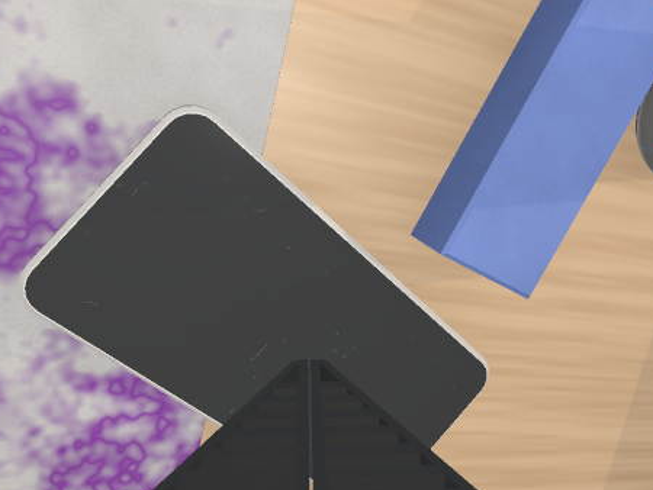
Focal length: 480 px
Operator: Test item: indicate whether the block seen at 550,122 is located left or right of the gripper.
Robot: From the hand's current position, the block seen at 550,122 is to the right.
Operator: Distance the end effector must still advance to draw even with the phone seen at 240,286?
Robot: Along the tool axis, the phone seen at 240,286 sits beyond the tool tip by 2.5 cm.
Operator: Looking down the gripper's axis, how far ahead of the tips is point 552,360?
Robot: The along-axis distance from the fingertips to point 552,360 works out to 6.8 cm.
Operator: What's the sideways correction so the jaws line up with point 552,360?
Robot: Laterally, point 552,360 lies away from the gripper tips by 10.4 cm to the right.
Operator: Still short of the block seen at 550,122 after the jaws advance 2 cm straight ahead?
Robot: Yes.
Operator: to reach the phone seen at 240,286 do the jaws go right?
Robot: No.
